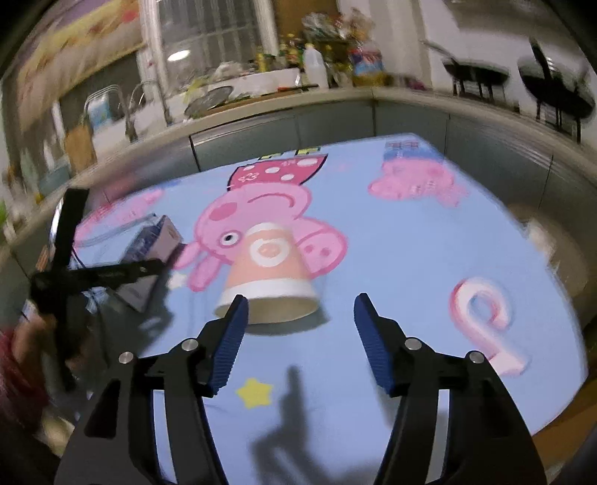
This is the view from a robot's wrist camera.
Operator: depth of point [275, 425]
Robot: It's roughly 12.7 centimetres from the lens.
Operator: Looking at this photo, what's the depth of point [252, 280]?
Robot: Estimated at 17.2 centimetres.
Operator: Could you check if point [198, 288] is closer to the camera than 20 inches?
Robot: Yes
